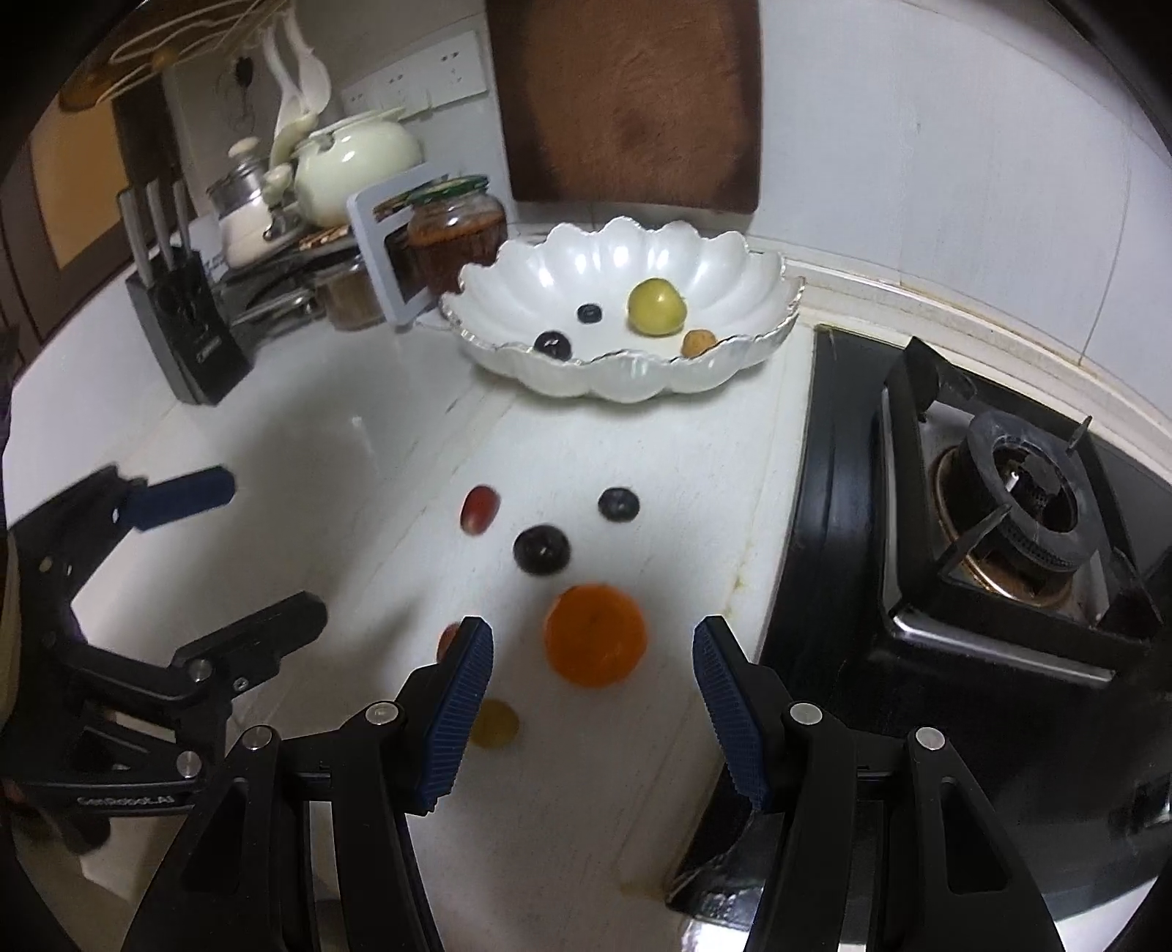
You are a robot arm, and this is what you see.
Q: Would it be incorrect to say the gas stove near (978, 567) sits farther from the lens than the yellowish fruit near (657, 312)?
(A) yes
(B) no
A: (A)
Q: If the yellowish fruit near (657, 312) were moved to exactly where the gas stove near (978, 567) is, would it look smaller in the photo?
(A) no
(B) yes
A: (A)
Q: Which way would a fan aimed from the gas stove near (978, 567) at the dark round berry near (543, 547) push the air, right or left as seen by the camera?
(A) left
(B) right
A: (A)
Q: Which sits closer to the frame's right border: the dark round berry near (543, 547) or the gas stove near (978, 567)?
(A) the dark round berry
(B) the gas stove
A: (B)
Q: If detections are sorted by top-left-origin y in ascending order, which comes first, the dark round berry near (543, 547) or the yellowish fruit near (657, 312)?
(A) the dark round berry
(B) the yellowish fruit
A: (B)
